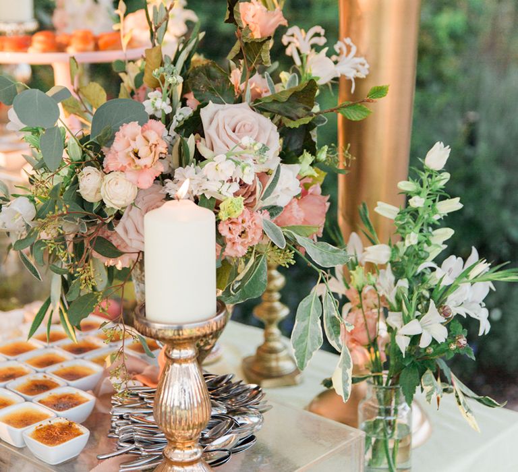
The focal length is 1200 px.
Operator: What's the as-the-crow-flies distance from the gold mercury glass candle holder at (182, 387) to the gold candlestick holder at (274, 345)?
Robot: 0.59 meters
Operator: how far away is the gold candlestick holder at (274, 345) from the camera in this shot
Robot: 1.80 meters
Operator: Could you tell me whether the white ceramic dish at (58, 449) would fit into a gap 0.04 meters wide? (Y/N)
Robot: N
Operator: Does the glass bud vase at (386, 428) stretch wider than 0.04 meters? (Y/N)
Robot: Y
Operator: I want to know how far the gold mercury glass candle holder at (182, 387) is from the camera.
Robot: 1.22 meters
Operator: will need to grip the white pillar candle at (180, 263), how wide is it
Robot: 0.07 meters
